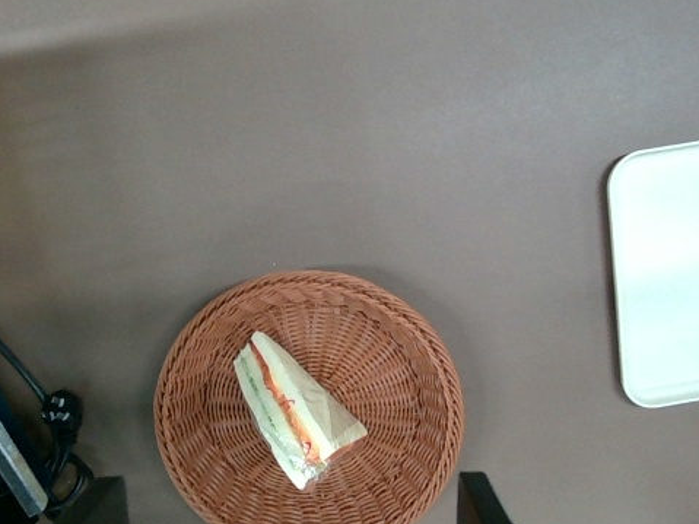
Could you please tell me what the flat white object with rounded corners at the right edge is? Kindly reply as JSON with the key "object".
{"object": "tray"}

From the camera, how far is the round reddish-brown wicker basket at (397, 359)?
Depth: 56.4 cm.

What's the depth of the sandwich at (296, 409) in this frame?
It's 48.3 cm away.

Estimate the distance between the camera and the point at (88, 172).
The depth is 55.4 cm.

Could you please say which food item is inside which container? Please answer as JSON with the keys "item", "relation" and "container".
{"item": "sandwich", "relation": "in", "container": "wicker basket"}

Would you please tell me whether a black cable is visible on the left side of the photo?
Yes, it is.

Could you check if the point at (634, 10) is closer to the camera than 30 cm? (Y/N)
N.

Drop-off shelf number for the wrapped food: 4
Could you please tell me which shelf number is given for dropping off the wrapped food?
The wrapped food should go to shelf number 4.

